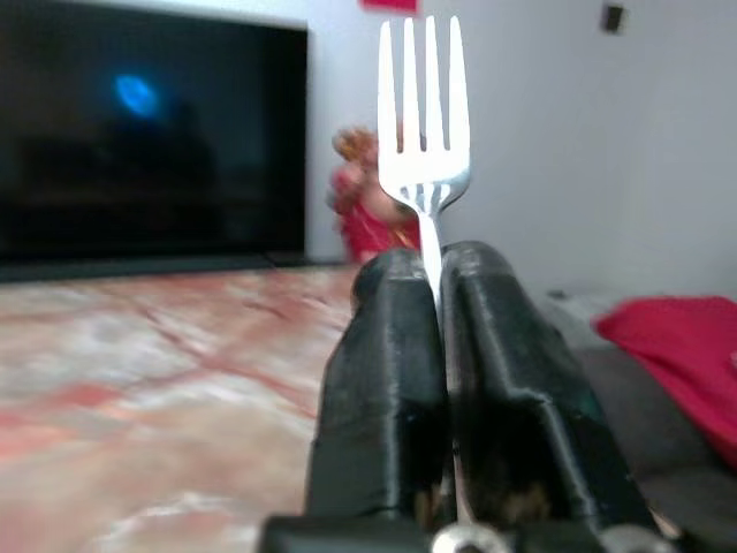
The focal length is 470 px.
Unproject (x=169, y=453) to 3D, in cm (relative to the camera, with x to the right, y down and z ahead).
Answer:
(-18.6, 16.6, 43.3)

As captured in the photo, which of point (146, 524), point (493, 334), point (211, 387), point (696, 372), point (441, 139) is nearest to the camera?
point (493, 334)

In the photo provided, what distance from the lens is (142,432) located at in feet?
1.512

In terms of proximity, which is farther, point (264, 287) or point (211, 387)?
point (264, 287)

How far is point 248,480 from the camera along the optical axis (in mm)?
402

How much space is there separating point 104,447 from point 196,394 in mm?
114

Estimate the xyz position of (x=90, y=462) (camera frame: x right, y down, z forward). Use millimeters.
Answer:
(-249, 167, 413)

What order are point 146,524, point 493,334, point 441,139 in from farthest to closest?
point 146,524 > point 441,139 > point 493,334

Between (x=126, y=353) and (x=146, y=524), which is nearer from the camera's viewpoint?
(x=146, y=524)

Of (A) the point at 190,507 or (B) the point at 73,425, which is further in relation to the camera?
(B) the point at 73,425

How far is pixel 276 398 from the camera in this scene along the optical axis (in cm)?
53.3

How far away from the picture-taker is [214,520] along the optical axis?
0.355 metres

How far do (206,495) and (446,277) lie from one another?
37.5 cm

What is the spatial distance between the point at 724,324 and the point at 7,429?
1195mm

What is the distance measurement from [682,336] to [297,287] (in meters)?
0.784

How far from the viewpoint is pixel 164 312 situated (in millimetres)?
767

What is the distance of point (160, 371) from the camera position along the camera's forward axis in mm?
578

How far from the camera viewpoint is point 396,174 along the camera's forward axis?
112mm

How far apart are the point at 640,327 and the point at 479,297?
41.15 inches

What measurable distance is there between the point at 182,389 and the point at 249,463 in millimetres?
165

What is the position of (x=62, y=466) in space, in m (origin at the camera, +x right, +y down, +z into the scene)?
(-0.271, 0.168, 0.408)

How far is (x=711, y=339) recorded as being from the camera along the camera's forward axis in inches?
36.50

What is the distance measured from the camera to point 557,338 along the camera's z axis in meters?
0.069
